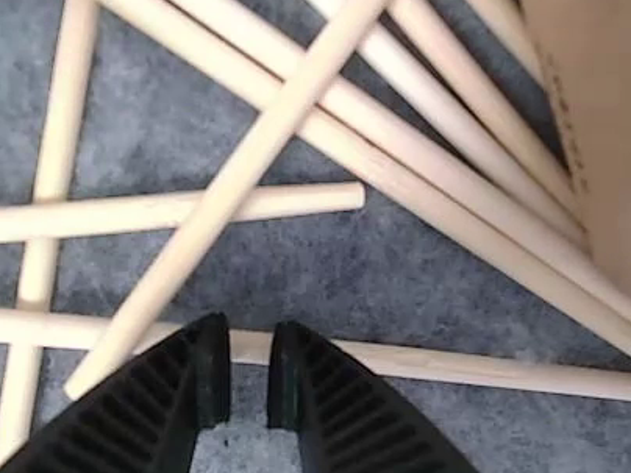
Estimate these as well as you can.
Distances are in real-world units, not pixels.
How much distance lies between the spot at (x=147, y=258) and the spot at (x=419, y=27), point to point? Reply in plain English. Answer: The distance of the spot at (x=147, y=258) from the spot at (x=419, y=27) is about 61 millimeters.
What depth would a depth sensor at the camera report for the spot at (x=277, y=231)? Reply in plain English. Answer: From the look of it, the spot at (x=277, y=231) is 126 millimeters from the camera.
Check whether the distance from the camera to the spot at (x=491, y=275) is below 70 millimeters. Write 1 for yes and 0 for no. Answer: 0
